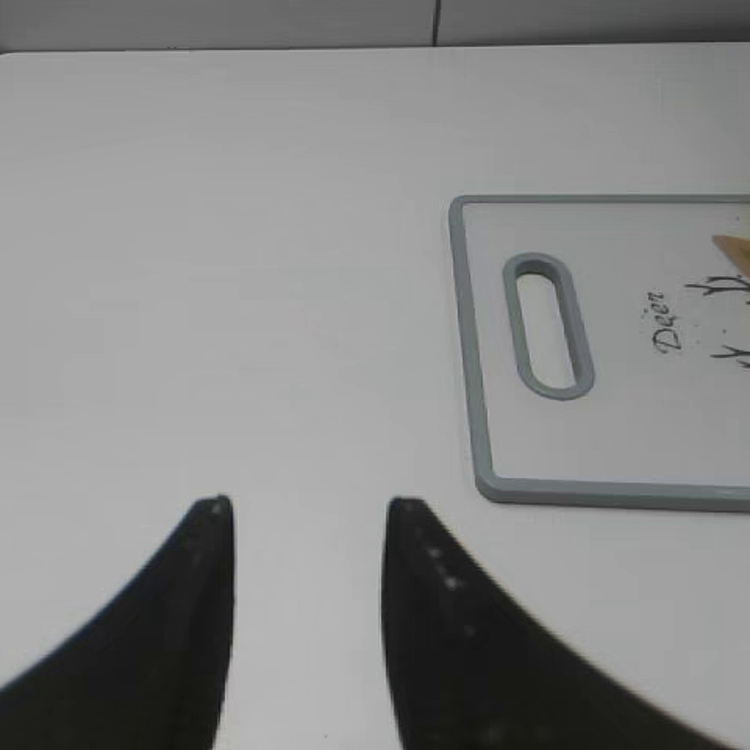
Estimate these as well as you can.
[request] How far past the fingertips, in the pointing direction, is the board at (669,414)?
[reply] 25.8 cm.
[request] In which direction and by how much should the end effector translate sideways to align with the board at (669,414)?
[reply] Right: 18.8 cm.
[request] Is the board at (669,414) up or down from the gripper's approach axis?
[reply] Down.
